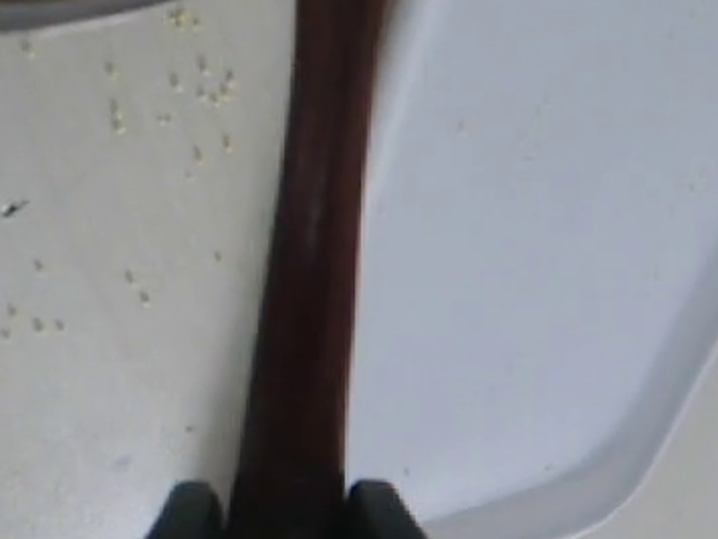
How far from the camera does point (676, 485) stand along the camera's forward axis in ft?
1.445

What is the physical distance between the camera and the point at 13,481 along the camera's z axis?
210 millimetres

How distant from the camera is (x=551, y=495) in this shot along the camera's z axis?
366 mm

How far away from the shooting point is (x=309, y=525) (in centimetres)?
10.7

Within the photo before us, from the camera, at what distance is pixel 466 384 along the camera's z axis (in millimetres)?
296

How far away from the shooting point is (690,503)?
1.516 ft

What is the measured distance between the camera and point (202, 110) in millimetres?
192

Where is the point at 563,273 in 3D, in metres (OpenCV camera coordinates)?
(0.060, 0.001, 0.298)

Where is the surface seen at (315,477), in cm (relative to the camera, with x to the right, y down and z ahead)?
(-0.5, 2.3, 10.7)

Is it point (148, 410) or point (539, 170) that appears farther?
point (539, 170)

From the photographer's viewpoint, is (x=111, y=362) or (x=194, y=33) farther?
(x=111, y=362)

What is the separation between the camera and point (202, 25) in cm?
18.3

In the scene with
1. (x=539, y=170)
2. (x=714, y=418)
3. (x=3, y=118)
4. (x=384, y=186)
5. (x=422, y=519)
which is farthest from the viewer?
(x=714, y=418)

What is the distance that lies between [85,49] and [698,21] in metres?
0.174

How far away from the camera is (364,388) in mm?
266

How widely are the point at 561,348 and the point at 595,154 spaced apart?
70mm

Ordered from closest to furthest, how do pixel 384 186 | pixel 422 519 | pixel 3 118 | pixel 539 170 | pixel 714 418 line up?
pixel 3 118 < pixel 384 186 < pixel 539 170 < pixel 422 519 < pixel 714 418

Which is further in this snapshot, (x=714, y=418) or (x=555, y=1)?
(x=714, y=418)

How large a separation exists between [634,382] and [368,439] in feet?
0.414

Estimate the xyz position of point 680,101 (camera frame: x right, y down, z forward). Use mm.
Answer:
(89, -47, 288)

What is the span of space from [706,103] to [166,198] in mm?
173

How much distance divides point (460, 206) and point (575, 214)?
0.158 ft

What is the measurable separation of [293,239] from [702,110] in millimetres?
224
